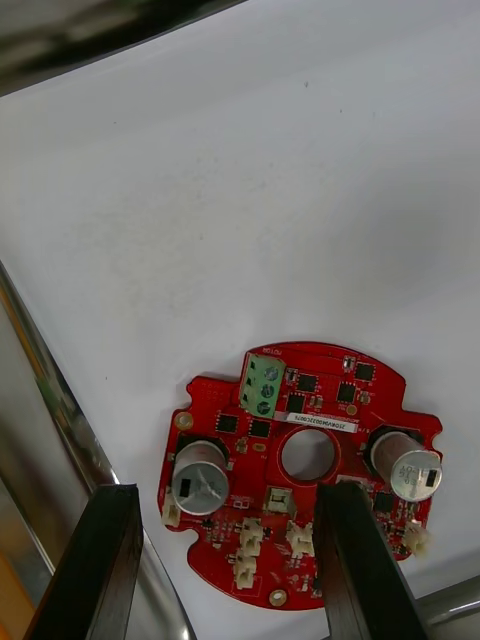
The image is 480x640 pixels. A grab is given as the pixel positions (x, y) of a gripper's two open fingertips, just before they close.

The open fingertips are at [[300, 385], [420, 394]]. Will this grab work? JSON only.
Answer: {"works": false, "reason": "misses"}

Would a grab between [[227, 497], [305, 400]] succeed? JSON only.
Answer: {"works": false, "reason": "misses"}

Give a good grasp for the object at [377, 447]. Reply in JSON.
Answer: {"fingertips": [[355, 501], [433, 409]]}

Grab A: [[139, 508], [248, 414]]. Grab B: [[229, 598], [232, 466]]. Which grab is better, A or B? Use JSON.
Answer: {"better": "A", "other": "finger_hits_object"}

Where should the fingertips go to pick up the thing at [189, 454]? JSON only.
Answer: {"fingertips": [[137, 471], [259, 466]]}

